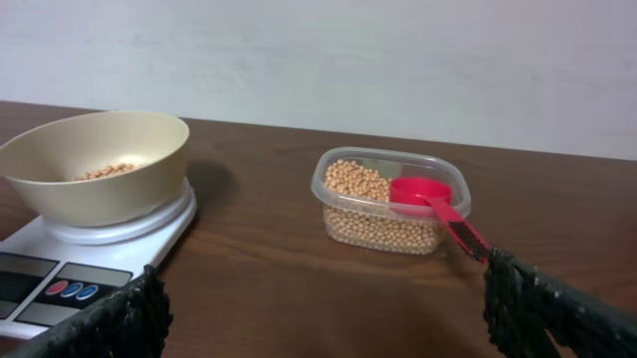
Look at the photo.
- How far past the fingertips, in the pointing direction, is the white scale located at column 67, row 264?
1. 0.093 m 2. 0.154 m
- 2
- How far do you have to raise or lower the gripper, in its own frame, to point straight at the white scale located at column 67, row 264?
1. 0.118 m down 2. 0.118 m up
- 1
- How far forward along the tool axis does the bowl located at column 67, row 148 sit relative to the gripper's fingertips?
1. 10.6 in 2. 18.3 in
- 1
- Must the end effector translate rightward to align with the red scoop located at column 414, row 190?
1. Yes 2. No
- 1
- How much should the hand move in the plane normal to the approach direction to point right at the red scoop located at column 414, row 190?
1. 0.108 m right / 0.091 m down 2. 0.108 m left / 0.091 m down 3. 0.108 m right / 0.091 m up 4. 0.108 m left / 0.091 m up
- 1
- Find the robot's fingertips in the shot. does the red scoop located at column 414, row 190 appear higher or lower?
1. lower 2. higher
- 2
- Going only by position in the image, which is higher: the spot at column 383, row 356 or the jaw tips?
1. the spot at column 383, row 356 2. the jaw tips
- 2
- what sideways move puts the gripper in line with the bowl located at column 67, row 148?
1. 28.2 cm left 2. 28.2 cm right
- 1
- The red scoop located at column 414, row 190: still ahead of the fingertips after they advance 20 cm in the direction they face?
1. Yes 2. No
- 1
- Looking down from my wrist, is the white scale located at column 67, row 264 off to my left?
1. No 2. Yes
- 2
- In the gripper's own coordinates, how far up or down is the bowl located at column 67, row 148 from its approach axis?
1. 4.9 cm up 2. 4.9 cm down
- 2
